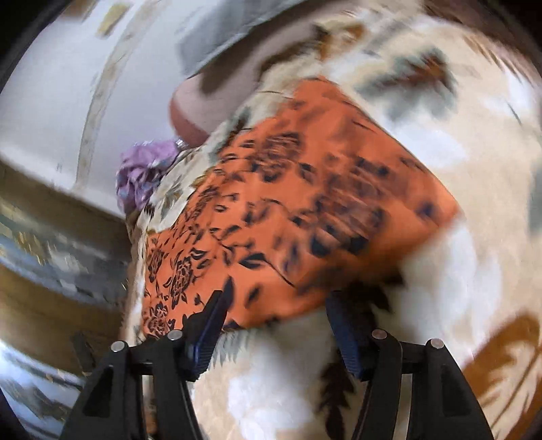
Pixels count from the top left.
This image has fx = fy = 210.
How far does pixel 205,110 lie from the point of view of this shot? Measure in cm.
47.7 cm
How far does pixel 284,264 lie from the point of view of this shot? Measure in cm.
15.8 cm
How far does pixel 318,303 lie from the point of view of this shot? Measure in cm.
13.1 cm
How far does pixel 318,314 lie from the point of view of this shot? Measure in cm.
14.5 cm
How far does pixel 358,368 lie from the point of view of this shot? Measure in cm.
6.0 cm
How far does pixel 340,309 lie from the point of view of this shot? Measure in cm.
9.1 cm
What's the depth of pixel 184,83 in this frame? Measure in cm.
46.6 cm
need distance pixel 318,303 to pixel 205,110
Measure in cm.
57.3 cm
